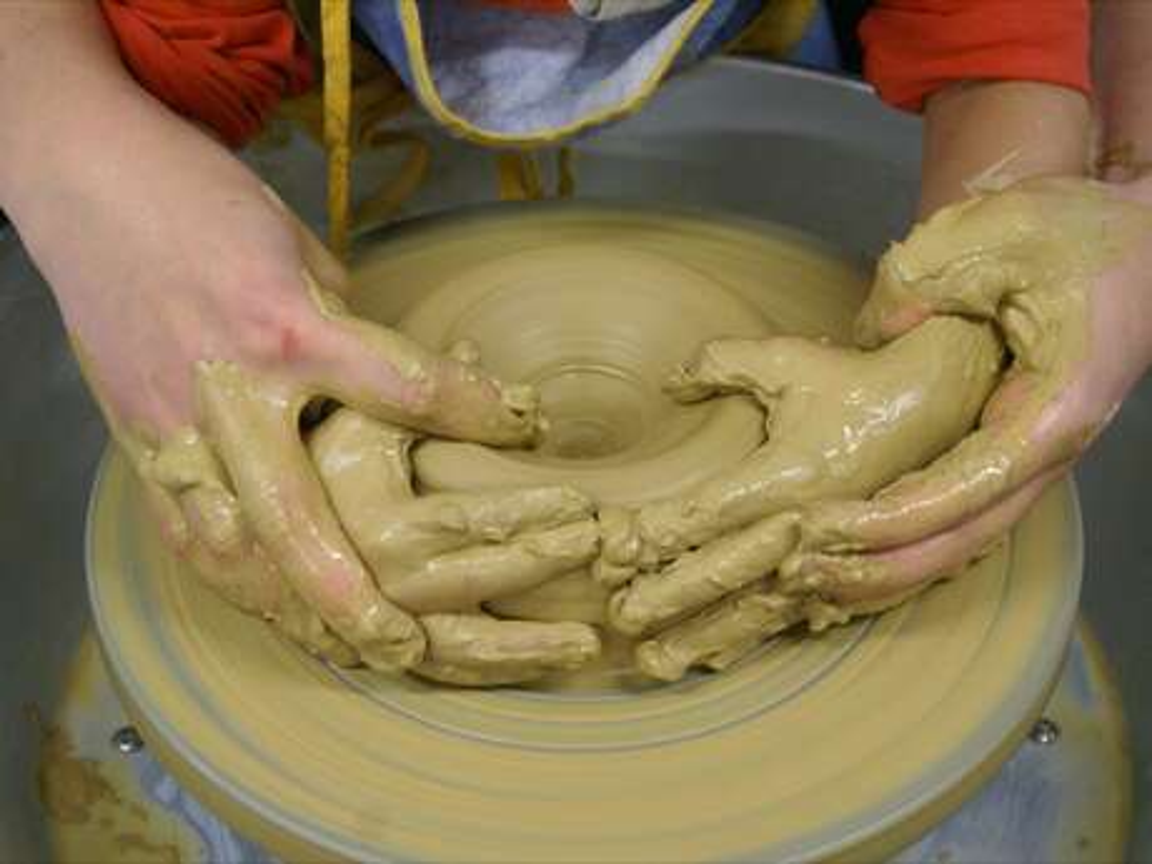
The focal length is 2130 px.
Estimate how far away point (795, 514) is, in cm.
68.4
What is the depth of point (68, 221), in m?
0.728
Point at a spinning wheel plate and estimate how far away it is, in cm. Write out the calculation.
Pixel: (592, 750)
Edges: (118, 682), (1065, 644)
Apparent span = sqrt((1065 - 118)^2 + (682 - 644)^2) = 948 px
Physical span ≈ 31.5 cm
Distance from the camera = focal length * physical span / apparent span = 2130 * 31.5 / 948 = 70.8 cm
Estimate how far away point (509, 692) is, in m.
0.718
